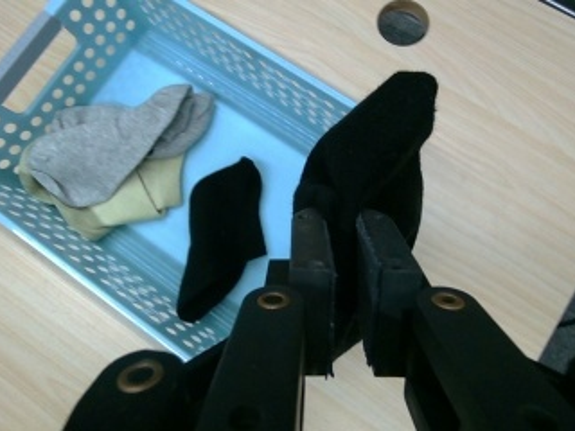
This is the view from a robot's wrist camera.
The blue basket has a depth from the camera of 0.37 m.
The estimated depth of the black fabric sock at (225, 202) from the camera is 0.32 m.
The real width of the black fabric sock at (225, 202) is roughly 0.06 m.
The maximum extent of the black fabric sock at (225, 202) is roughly 0.12 m.
